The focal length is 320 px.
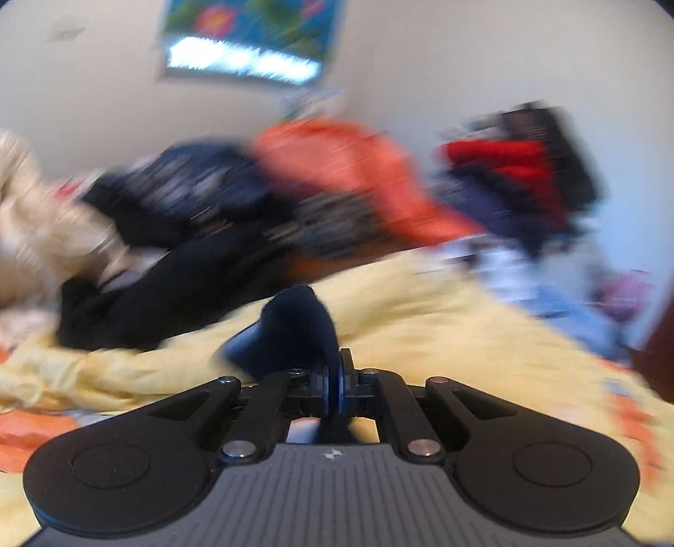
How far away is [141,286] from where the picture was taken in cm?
26.9

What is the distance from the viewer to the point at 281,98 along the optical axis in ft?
5.78

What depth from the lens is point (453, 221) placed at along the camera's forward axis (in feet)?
2.01

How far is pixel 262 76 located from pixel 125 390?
1.94 metres

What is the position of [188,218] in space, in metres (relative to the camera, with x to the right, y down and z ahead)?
(-0.214, -0.093, 0.432)

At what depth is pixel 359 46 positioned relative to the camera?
1.91 metres

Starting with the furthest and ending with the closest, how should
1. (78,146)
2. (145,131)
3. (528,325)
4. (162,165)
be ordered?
(145,131), (78,146), (162,165), (528,325)

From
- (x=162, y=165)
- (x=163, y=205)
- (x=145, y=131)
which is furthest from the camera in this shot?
(x=145, y=131)

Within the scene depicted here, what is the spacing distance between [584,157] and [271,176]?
5.423ft

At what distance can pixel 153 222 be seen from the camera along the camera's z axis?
0.41 metres

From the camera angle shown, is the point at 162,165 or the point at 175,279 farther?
the point at 162,165

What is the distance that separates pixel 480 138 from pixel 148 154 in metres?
1.69

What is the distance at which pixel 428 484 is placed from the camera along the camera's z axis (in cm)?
4.7

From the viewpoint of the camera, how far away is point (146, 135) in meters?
1.31

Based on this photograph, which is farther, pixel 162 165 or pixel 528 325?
pixel 162 165

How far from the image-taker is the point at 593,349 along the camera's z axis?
399 mm

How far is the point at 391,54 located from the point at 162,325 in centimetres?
260.2

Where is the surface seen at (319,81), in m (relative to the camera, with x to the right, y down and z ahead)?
(-0.085, -1.382, 1.879)

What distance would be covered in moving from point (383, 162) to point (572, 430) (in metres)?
0.60

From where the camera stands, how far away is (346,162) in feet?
1.95

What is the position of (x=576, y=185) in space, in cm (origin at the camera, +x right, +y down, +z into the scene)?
(122.7, -47.2, 116.8)

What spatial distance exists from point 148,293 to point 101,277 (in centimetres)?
10.4
